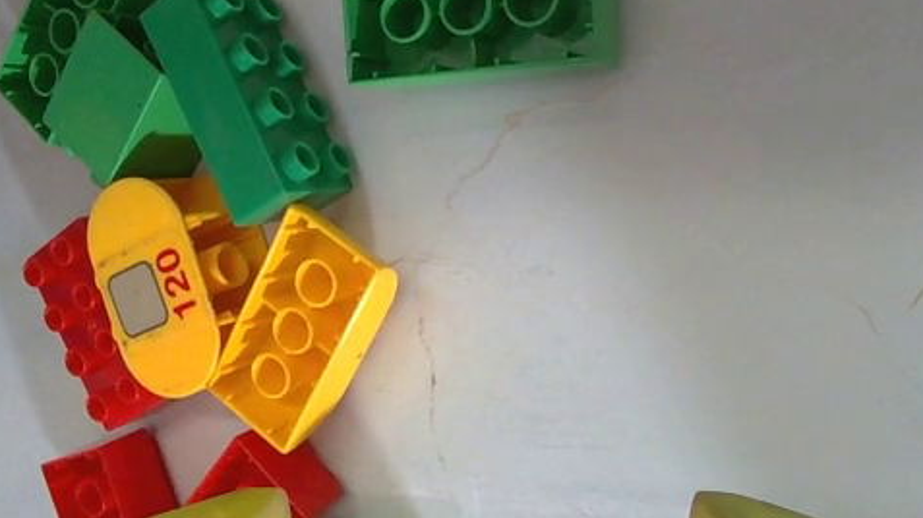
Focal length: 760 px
Operator: Which vertical rule-of-thirds line is the larger red lego located at (60, 265) nearer to: right or left?
A) right
B) left
Robot: B) left
Operator: Measured horizontally, which is nearer the left border of the photo: the yellow lego located at (318, 304) or the larger red lego located at (60, 265)?
A) the yellow lego
B) the larger red lego
Robot: B) the larger red lego
